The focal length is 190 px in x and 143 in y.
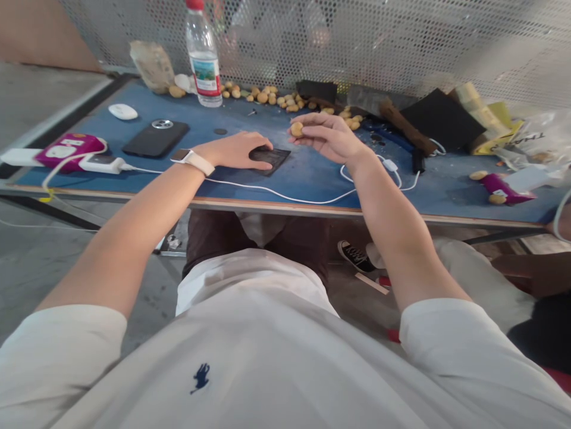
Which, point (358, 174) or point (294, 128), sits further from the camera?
point (358, 174)

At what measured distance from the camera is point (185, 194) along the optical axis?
0.956ft

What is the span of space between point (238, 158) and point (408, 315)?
41.7 cm

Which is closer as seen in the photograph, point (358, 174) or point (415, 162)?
point (358, 174)

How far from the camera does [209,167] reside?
30.9 centimetres

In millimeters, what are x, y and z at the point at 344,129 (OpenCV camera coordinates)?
(100, -193, 333)

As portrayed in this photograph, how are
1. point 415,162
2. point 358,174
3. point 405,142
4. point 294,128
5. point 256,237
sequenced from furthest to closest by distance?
point 256,237
point 405,142
point 415,162
point 358,174
point 294,128

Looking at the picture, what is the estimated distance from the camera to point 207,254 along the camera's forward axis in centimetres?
48.9

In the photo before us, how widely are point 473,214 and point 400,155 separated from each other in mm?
244

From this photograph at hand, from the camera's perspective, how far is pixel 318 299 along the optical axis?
399 mm

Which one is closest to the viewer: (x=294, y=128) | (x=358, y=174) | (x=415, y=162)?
(x=294, y=128)

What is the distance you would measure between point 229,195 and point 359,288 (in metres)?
1.083

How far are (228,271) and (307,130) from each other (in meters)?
0.419

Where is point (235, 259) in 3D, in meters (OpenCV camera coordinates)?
(-0.130, 0.152, 0.461)

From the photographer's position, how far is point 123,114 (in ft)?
1.275

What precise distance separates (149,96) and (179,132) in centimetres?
22.5

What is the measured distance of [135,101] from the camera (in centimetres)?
45.8

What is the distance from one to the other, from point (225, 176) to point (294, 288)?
34.8 cm

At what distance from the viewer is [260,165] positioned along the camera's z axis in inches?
14.69

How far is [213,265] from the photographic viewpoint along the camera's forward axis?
0.450 meters

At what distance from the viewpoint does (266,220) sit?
1.201m

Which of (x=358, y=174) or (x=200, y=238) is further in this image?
(x=200, y=238)

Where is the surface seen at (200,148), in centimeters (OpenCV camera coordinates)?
(-15.5, -15.8, 32.4)
